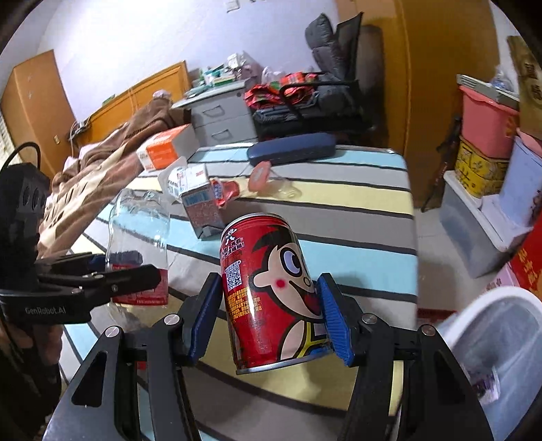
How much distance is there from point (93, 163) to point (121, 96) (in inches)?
26.63

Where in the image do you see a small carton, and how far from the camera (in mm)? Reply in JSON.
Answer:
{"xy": [200, 207], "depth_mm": 214}

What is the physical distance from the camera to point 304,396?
10.9 centimetres

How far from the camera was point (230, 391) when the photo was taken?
120 millimetres

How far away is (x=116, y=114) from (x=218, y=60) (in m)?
0.862

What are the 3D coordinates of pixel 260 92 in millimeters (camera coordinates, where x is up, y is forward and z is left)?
(473, 682, 36)

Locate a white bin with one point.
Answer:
(503,342)

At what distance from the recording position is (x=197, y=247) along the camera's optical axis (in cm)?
23.6

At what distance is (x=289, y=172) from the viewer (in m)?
0.310

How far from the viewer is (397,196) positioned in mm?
231

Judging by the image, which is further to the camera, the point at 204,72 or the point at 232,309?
the point at 204,72

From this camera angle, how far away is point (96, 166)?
777mm

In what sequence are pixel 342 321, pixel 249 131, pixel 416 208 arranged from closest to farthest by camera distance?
pixel 342 321 → pixel 416 208 → pixel 249 131

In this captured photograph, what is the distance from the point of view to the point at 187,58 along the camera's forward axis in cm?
101.1

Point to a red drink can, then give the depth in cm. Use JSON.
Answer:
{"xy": [269, 290], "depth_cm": 8.7}

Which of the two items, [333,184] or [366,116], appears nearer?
[333,184]

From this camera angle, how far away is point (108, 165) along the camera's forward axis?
70.0 centimetres

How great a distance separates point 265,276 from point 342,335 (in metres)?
0.042

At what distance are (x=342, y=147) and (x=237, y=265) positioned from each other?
31.5cm

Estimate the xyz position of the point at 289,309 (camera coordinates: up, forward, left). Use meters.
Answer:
(-0.037, 0.082, -0.008)
